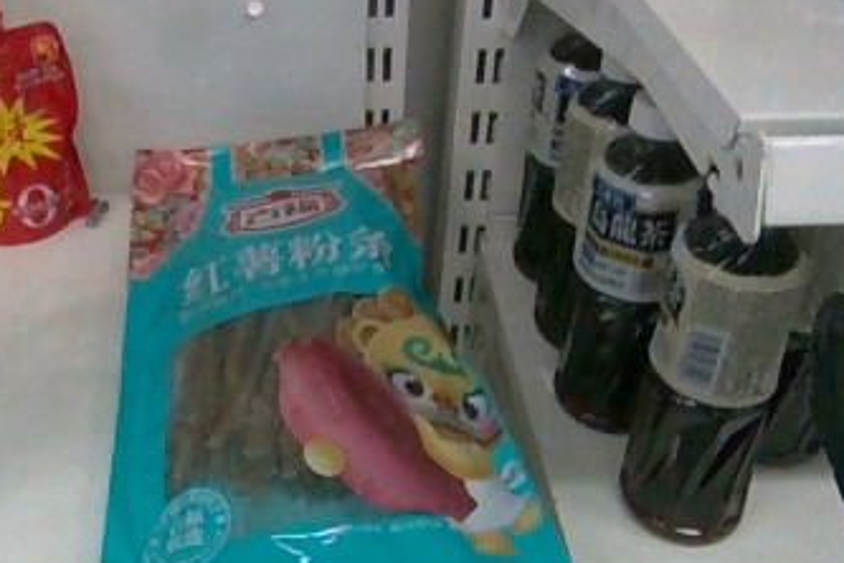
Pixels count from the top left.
Q1. How far is the teal sweet-potato noodle bag @ (310,399) in front of your fingers, counting only the gripper's forward direction, in m? Round it. Tell me briefly.
A1. Around 0.28 m forward.

